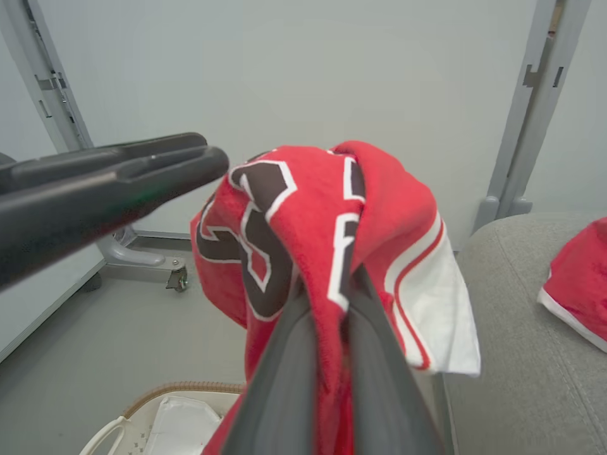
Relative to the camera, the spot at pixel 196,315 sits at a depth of 78.8 centimeters.
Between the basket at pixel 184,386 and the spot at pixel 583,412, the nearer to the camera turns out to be the spot at pixel 583,412.
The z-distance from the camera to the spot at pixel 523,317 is 30.4 centimeters.
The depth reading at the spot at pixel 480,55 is 55.4 centimeters.
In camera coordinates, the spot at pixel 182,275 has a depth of 89.1 centimeters.
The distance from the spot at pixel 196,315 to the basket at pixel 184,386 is 34.1 centimeters.
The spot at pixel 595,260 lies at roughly 25.9 centimeters from the camera.
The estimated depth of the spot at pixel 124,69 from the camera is 70.7 centimeters.
